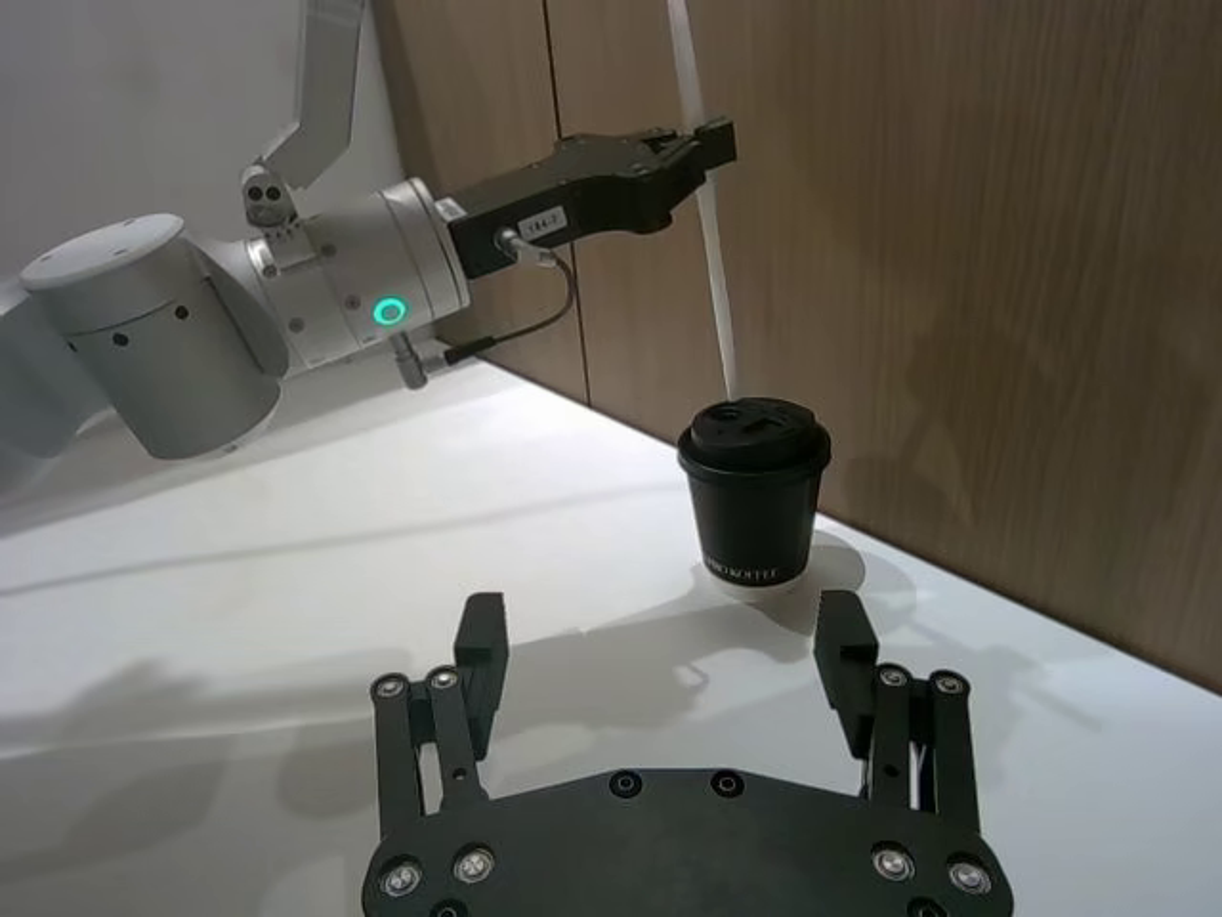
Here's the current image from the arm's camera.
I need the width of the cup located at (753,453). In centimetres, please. 7.2 centimetres
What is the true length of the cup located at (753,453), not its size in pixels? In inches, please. 4.5 inches
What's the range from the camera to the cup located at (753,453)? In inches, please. 16.4 inches
